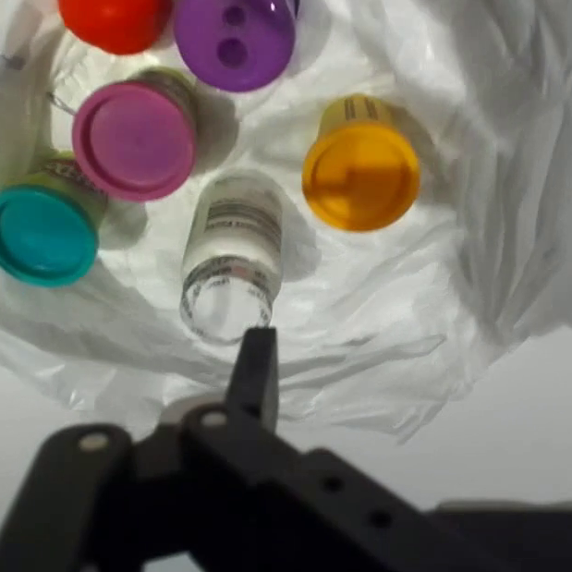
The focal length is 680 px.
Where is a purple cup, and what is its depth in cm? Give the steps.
Location: (237, 29)
Opposite edges: (175, 11), (297, 22)
Size in the image = sqrt((297 - 175)^2 + (22 - 11)^2) = 122 px
Real size ≈ 4.5 cm
Depth = focal length * real size / size in the image = 680 * 4.5 / 122 = 25.1 cm
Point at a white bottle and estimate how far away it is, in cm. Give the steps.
Location: (234, 226)
Opposite edges: (184, 259), (281, 264)
Size in the image = sqrt((281 - 184)^2 + (264 - 259)^2) = 97 px
Real size ≈ 4.2 cm
Depth = focal length * real size / size in the image = 680 * 4.2 / 97 = 29.4 cm
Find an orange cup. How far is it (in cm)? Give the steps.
Location: (361, 175)
Opposite edges: (341, 229), (389, 104)
Size in the image = sqrt((389 - 341)^2 + (229 - 104)^2) = 134 px
Real size ≈ 6.2 cm
Depth = focal length * real size / size in the image = 680 * 6.2 / 134 = 31.5 cm
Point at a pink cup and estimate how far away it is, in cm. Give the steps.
Location: (136, 140)
Opposite edges: (72, 143), (196, 140)
Size in the image = sqrt((196 - 72)^2 + (143 - 140)^2) = 124 px
Real size ≈ 5.0 cm
Depth = focal length * real size / size in the image = 680 * 5.0 / 124 = 27.4 cm
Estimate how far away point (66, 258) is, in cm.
31.4
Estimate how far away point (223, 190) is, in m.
0.328
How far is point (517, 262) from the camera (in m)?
0.337
